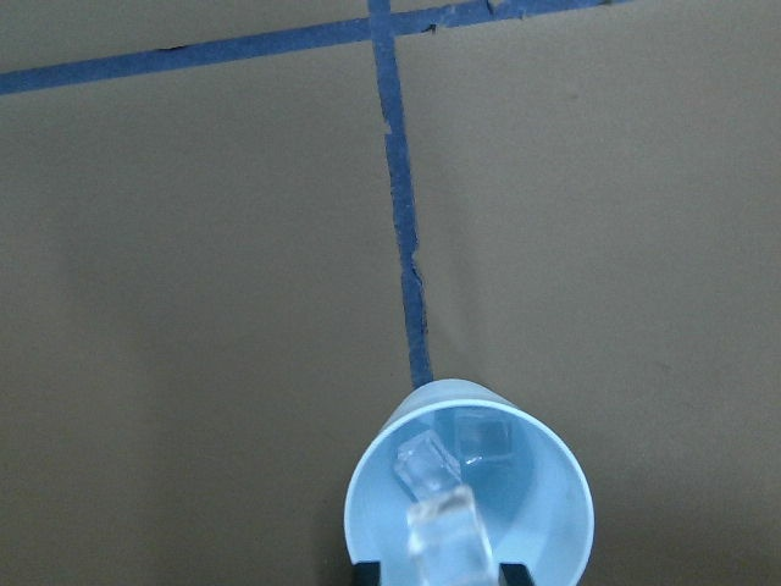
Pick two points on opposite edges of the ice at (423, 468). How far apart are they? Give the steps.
True span: about 2.3 cm
Edges: (405, 483), (447, 451)
Apparent span = sqrt((447 - 405)^2 + (483 - 451)^2) = 53 px
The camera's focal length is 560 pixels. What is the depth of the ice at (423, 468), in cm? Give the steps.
Depth = focal length * true span / apparent span = 560 * 2.3 / 53 = 24.3 cm
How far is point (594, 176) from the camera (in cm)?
24.8
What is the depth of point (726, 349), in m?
0.249
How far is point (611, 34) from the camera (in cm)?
24.5
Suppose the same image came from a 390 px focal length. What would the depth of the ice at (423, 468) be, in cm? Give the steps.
Depth = focal length * true span / apparent span = 390 * 2.3 / 53 = 16.9 cm
